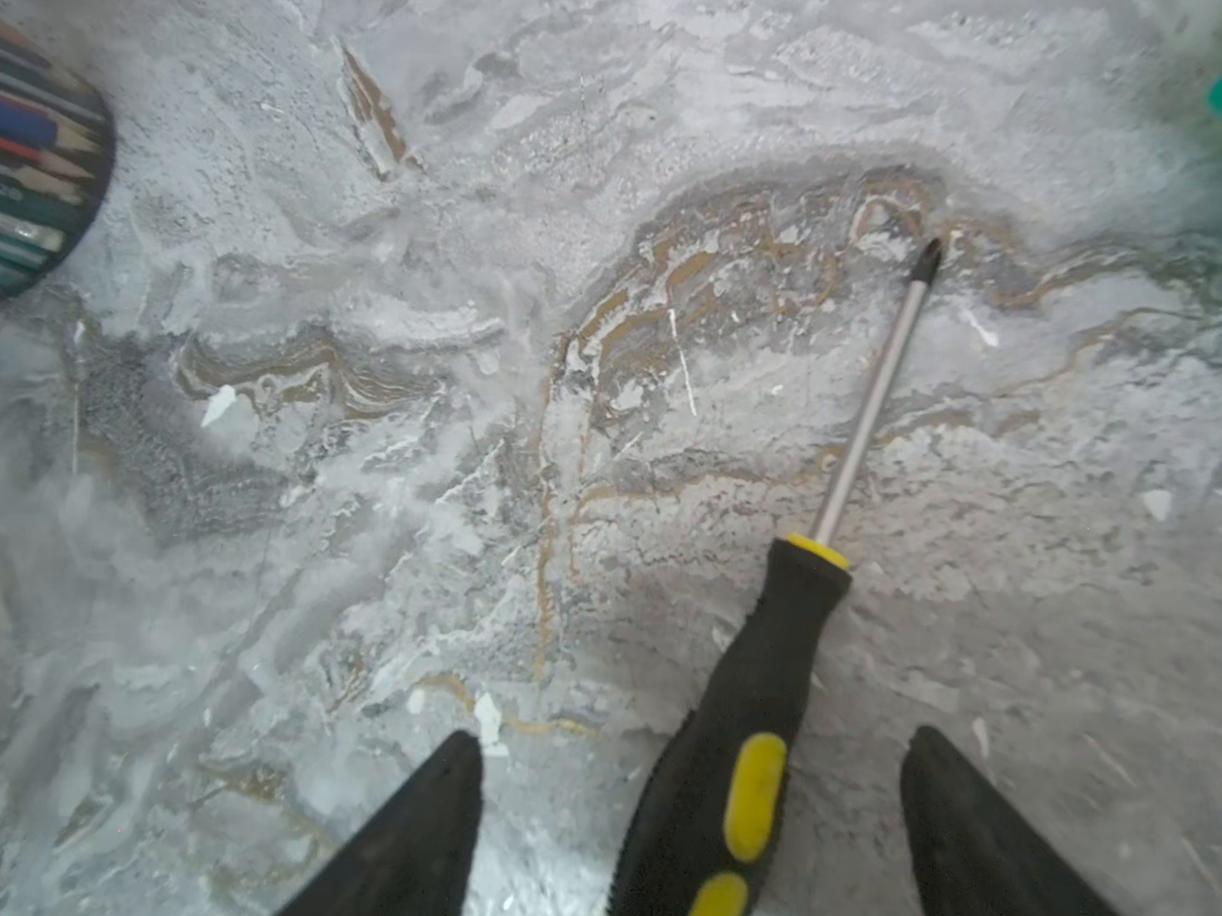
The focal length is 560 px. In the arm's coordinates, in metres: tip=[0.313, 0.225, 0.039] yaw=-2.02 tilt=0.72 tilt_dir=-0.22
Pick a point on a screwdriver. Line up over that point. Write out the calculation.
Screwdriver: pixel (704, 827)
Spot straight below the gripper: (694, 747)
Error right in the picture ~ 0.003 m
Error up in the picture ~ -0.012 m
Picture right, in the arm's axes = (cos(yaw), sin(yaw)) = (cos(-2.02), sin(-2.02)) = (-0.434, -0.901)
Picture up, in the arm's axes = (-sin(yaw), cos(yaw)) = (0.901, -0.434)
Move = error right * picture right + error up * picture up = 0.003 * (-0.434, -0.901) + (-0.012) * (0.901, -0.434) = (-0.012, 0.003) m
Target = tip + move = (0.313, 0.225) + (-0.012, 0.003) = (0.301, 0.228) m
Distance to move = sqrt((-0.012)**2 + 0.003**2) = 0.012 m
Already lined up (within 0.02 m)? 0.012 < 0.02, so yes
